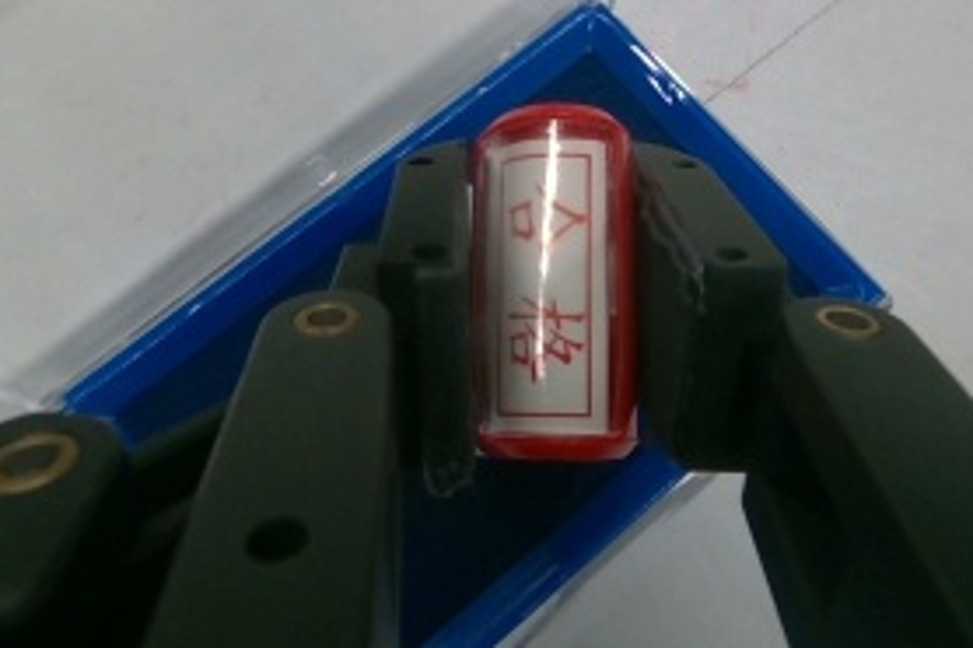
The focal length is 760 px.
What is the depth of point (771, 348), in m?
0.082
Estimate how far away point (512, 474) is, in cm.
13.6
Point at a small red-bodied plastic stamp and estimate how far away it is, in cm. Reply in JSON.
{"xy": [551, 152], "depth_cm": 10.2}
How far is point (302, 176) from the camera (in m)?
0.165
